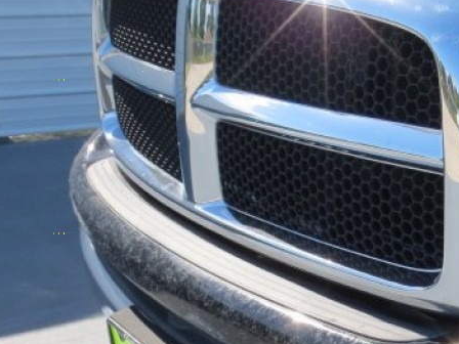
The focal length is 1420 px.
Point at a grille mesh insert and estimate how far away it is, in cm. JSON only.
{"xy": [326, 58], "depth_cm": 218.1}
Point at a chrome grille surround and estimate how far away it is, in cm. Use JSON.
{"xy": [356, 134], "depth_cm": 211.6}
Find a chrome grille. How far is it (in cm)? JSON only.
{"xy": [321, 116], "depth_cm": 217.6}
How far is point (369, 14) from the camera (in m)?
2.06
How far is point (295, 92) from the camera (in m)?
2.26
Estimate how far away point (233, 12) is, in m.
2.35
